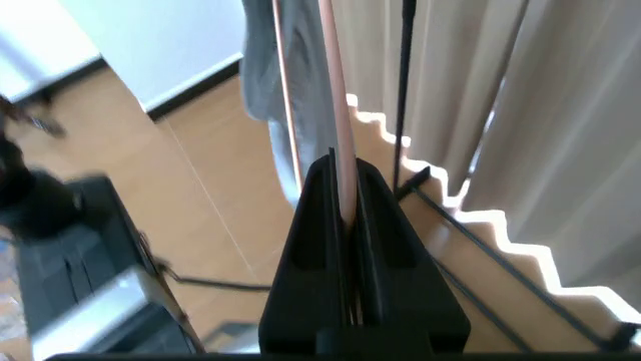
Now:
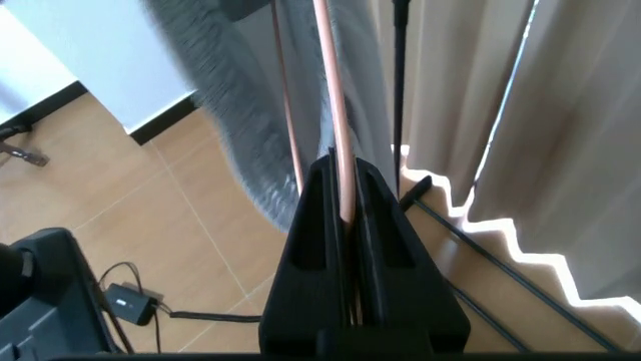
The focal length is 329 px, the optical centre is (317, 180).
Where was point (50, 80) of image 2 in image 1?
[72, 56]
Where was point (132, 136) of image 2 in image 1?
[148, 114]
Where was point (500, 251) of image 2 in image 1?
[489, 240]
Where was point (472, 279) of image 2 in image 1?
[462, 264]
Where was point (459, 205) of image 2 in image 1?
[453, 195]
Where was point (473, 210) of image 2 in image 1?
[466, 200]
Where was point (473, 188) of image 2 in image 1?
[467, 180]
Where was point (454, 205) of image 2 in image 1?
[449, 195]
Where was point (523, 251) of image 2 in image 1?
[511, 241]
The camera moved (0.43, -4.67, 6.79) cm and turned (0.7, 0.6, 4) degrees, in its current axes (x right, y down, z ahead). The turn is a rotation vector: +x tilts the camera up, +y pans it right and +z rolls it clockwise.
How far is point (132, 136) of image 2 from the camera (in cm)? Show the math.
In image 1: (148, 114)
Lens distortion: small
Corrected for the turn = (148, 114) rotated by (-0.7, -0.6, -4) degrees = (140, 130)
Shift in x = 140 − 132 = 8 px, too small to triangulate
Estimated depth ≈ 168.5 cm
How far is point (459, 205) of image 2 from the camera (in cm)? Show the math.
In image 1: (453, 195)
Lens distortion: small
Corrected for the turn = (453, 195) rotated by (-0.7, -0.6, -4) degrees = (450, 190)
Shift in y = 190 − 205 = -15 px
Pixels from centre = 190 − 180 = 10 px
Depth = (focal length × move down − pixels from centre × move ahead) / shift = (329 × (-4.67) − 10 × 6.79) / (-15) = (-1536.43 − 67.9) / (-15) = -1604.33 / (-15) = 107.0 cm
